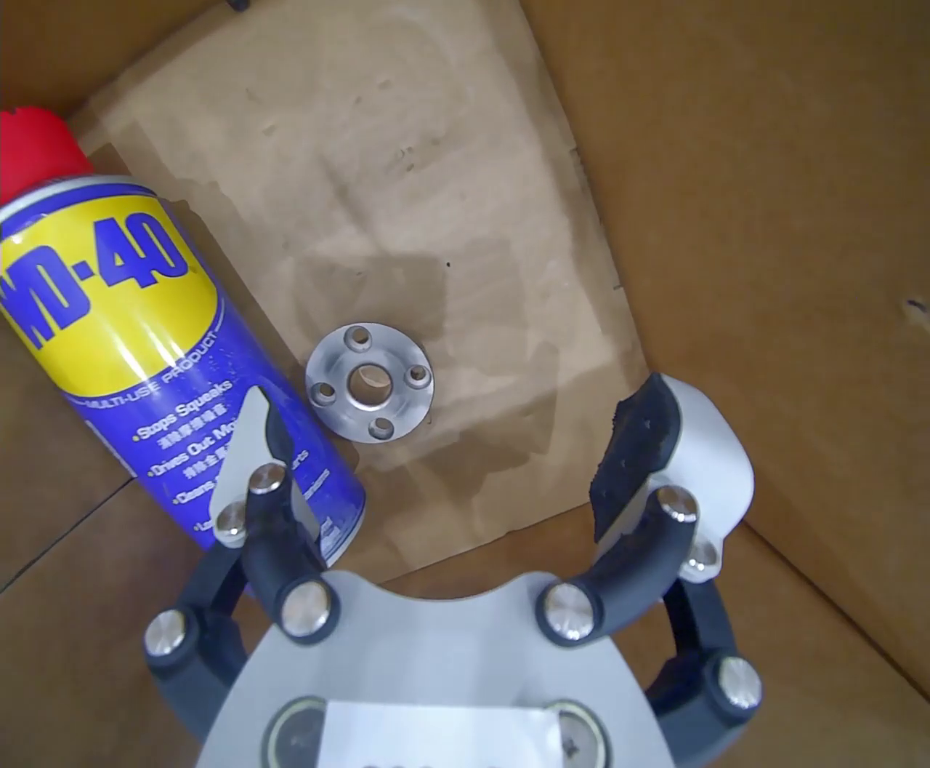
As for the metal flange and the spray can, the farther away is the metal flange.
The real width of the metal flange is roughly 5.5cm.
